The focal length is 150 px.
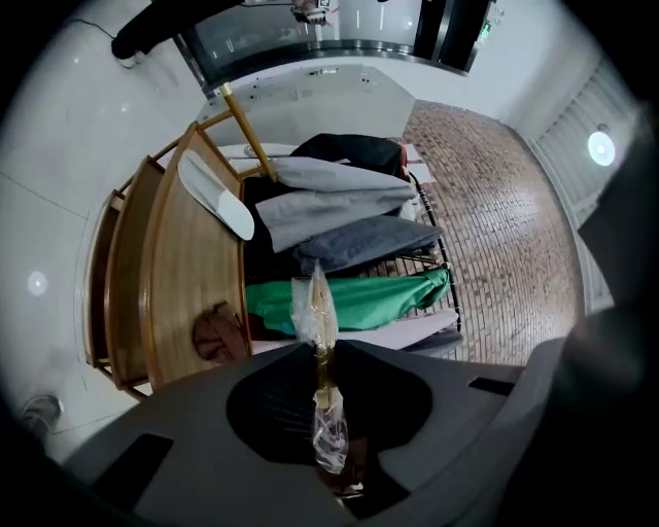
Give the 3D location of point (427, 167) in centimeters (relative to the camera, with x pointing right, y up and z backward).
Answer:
(86.7, 80.6, -107.6)

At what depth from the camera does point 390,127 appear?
3.507ft

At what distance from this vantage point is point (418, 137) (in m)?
1.177

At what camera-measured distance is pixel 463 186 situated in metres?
1.019

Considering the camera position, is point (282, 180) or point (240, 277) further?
point (282, 180)

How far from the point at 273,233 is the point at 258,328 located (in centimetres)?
38.9

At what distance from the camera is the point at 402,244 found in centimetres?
45.5

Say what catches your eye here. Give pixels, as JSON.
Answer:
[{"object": "shelf", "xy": [189, 257]}]

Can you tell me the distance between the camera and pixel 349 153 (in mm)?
556

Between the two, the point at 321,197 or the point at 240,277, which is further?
the point at 321,197

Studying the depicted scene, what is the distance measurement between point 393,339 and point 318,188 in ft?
1.909

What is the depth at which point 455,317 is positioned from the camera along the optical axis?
41.9cm

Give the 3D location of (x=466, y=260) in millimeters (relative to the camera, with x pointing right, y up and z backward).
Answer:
(993, 0, -882)

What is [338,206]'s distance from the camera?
58.7 cm

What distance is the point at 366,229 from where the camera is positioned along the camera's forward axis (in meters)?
0.466

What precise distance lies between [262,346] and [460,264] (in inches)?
49.89

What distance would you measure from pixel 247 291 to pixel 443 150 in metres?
1.966

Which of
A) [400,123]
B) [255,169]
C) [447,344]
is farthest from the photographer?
[400,123]
